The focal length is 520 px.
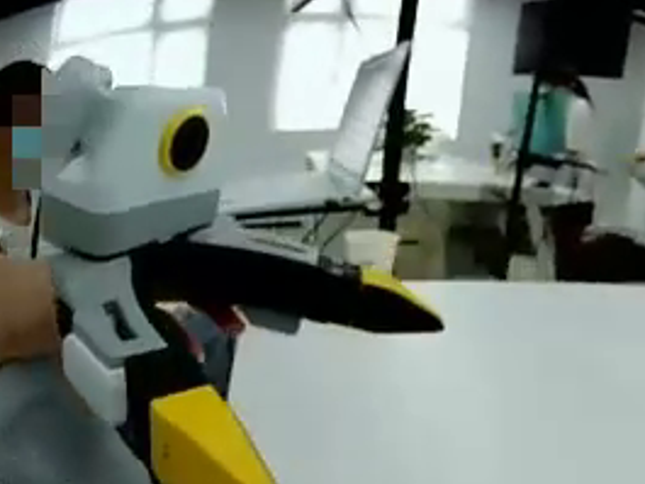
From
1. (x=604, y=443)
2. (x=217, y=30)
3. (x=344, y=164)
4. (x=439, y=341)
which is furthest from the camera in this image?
(x=217, y=30)

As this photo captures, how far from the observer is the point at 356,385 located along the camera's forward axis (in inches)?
18.09

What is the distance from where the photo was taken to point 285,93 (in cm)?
414.1

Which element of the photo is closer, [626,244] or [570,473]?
[570,473]

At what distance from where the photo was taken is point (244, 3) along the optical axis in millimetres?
3970

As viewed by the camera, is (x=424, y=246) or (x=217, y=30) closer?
(x=424, y=246)

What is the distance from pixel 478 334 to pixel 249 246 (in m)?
0.400

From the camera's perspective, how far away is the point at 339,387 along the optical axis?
45.3 cm

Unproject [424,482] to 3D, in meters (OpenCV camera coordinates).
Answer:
(0.065, 0.164, 0.319)

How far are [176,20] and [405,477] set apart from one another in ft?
14.461

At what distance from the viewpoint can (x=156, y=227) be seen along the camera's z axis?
0.205m

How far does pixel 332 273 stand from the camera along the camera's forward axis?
9.49 inches

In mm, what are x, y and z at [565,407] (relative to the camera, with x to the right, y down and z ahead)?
(216, 146, 403)

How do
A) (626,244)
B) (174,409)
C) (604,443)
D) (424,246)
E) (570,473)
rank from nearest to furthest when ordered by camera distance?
(174,409), (570,473), (604,443), (626,244), (424,246)

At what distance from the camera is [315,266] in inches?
9.52

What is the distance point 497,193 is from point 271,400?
5.988ft

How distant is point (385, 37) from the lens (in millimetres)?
4067

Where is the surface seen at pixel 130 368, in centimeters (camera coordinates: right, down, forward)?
(-5.7, 3.1, 13.9)

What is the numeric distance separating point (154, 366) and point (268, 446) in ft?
0.847

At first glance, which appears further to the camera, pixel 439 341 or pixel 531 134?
pixel 531 134

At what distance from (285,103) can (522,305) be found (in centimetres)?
375.6

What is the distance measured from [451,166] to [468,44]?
5.979 ft

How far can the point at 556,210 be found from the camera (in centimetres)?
214.4
